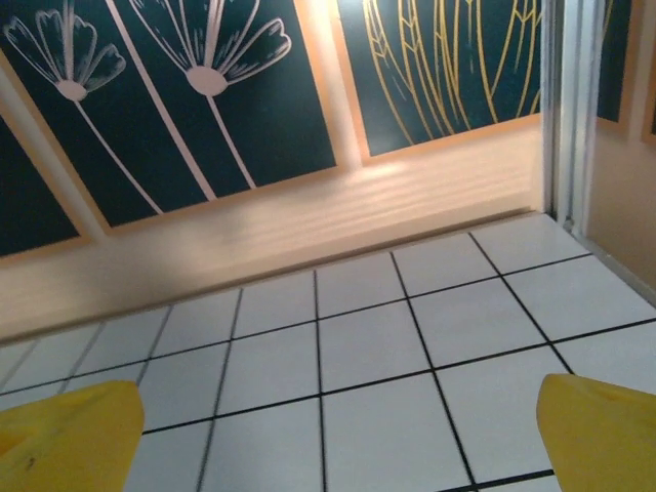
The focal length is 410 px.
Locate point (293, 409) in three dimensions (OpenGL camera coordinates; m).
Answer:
(-0.029, -0.138, -0.350)

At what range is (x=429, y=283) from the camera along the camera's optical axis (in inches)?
17.54

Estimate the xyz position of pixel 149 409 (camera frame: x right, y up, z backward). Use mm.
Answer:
(-175, -156, -393)

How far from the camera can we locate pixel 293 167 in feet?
1.646

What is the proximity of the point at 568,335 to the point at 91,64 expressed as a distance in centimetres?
54.4

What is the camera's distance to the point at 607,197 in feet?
1.501

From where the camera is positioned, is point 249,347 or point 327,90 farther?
point 327,90

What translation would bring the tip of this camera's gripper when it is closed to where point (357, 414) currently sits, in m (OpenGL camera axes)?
(0.022, -0.100, -0.236)

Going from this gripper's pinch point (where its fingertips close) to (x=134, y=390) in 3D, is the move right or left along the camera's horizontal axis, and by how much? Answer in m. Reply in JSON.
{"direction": "left", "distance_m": 0.046}

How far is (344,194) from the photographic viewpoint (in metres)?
0.519

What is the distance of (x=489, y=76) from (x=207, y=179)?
0.355 metres

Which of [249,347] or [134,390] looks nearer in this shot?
[134,390]

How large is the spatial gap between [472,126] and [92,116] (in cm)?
44.5

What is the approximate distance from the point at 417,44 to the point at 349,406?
14.87 inches

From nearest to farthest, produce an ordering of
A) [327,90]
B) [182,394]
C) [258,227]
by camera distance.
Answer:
[182,394]
[327,90]
[258,227]

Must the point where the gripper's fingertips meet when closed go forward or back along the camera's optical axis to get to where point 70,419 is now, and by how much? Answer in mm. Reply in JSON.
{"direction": "back", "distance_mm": 21}

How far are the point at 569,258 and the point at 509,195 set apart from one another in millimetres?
141

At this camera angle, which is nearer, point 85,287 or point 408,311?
point 408,311

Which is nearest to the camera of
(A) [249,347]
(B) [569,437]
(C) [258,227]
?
(B) [569,437]

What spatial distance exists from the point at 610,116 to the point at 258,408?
1.533 feet

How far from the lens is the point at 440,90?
1.526ft

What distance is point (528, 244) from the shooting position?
0.458m

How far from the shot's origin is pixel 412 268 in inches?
18.76

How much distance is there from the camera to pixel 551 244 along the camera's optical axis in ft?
1.469

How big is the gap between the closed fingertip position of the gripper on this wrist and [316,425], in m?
0.262

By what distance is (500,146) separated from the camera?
1.644ft

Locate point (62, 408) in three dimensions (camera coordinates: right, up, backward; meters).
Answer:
(-0.051, -0.030, -0.077)
